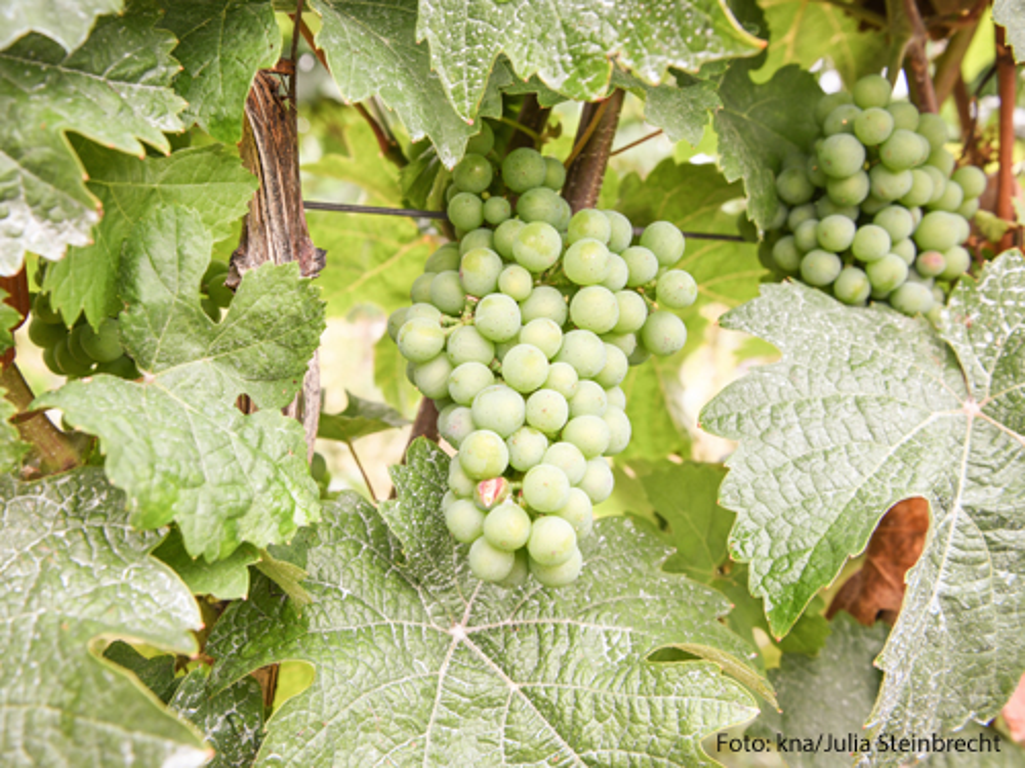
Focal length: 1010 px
Planning a pinch grasp on the grape leaf seen at (201,392): how wide is it?
A. 95 mm
B. 195 mm
=> A. 95 mm
teleop here, will the bunch of unripe grapes seen at (536,359) fit between the pads at 40 mm open?
A. No
B. Yes
=> A. No
What depth does the camera see the vine stem seen at (1005,132) at?
A. 239 mm
B. 404 mm
=> B. 404 mm
What's the biggest dimension of the bunch of unripe grapes seen at (536,359)?
A. 65 mm
B. 34 mm
C. 124 mm
D. 238 mm
=> C. 124 mm
Along the viewing direction, how far away is the grape leaf seen at (201,392)?
A. 159 mm
B. 90 mm
C. 280 mm
D. 494 mm
=> C. 280 mm
Compute the norm of the vector from the grape leaf seen at (201,392) to the bunch of unripe grapes seen at (536,359).
A. 134 mm
B. 278 mm
C. 193 mm
D. 93 mm
=> D. 93 mm
Of the trellis wire and the bunch of unripe grapes seen at (536,359), which lies nearer to the camera?
A. the trellis wire
B. the bunch of unripe grapes
=> B. the bunch of unripe grapes
